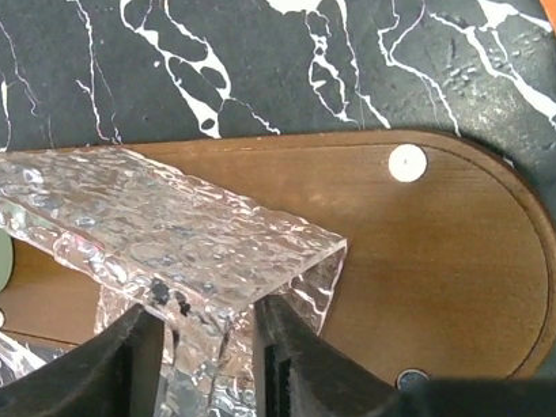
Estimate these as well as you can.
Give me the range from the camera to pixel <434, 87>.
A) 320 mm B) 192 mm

B) 192 mm

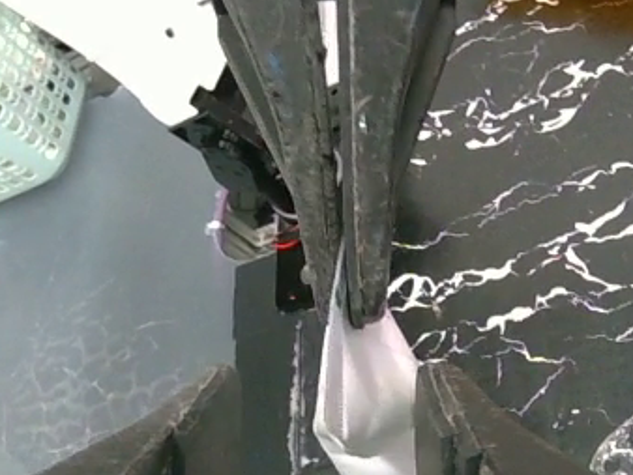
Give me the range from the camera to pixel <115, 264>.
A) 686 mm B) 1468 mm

A) 686 mm

